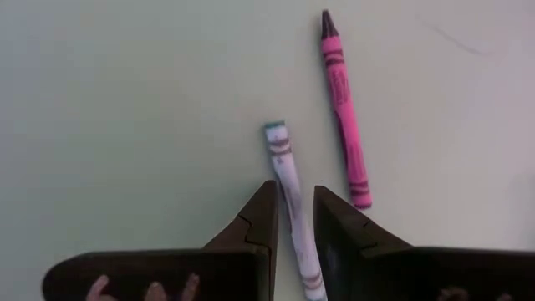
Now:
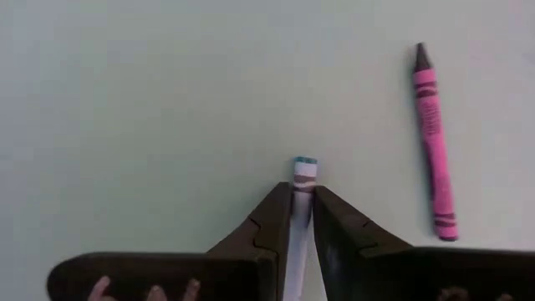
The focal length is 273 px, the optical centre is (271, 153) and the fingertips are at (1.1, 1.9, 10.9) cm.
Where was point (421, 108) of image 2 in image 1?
[331, 76]
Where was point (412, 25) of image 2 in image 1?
out of view
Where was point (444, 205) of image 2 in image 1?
[357, 174]
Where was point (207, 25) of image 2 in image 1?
out of view
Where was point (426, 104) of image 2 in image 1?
[335, 72]
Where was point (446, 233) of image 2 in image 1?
[361, 201]
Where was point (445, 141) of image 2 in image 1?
[354, 109]
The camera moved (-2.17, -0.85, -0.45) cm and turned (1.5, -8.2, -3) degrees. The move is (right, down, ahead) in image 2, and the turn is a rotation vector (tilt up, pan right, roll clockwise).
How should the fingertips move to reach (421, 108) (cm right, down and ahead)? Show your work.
Same point in image 1: (331, 76)
Lens distortion: small
Without the rotation = (331, 76) rotated by (-1.5, 8.2, 3) degrees = (377, 85)
Disparity in x = 377 - 421 = -44 px
Pixels from centre = 377 - 271 = 106 px
Depth = (focal length * move right - pixels from centre * move ahead) / disparity = (273 * (-2.17) - 106 * (-0.45)) / (-44) = (-592.41 - (-47.7)) / (-44) = -544.71 / (-44) = 12.4 cm
Right of the camera = (x - centre x) * depth / focal length = (421 - 271) * 12.4 / 273 = 6.8 cm
Down from the camera = (y - centre y) * depth / focal length = (108 - 153) * 12.4 / 273 = -2.0 cm
From the fingertips = (right, down, depth) - fingertips = (6.8, -2.0, 12.4) - (1.1, 1.9, 10.9) = (5.7, -3.9, 1.5) cm
Is that point where the fingertips would close? no
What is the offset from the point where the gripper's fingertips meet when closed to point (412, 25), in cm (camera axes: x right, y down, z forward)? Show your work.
Same point in image 1: out of view, so can't triangulate
Depth by eye: about 11.6 cm
Right of the camera = (x - centre x) * depth / focal length = (412 - 271) * 11.6 / 273 = 6.0 cm
Down from the camera = (y - centre y) * depth / focal length = (25 - 153) * 11.6 / 273 = -5.4 cm
From the fingertips = (right, down, depth) - fingertips = (6.0, -5.4, 11.6) - (1.1, 1.9, 10.9) = (4.9, -7.3, 0.7) cm
Is that point where the fingertips would close? no
